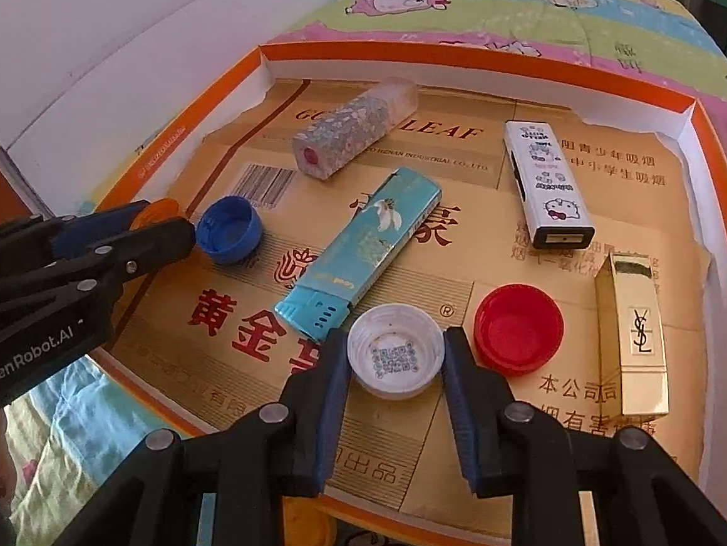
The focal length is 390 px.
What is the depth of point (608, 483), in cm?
6.0
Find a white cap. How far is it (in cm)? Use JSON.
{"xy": [393, 343], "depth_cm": 12.1}
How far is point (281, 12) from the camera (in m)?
0.367
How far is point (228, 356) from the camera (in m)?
0.137
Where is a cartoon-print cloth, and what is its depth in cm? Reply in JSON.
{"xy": [535, 18], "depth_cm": 31.8}
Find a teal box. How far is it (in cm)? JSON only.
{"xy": [334, 284], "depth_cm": 13.7}
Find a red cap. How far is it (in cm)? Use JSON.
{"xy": [518, 323], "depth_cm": 12.7}
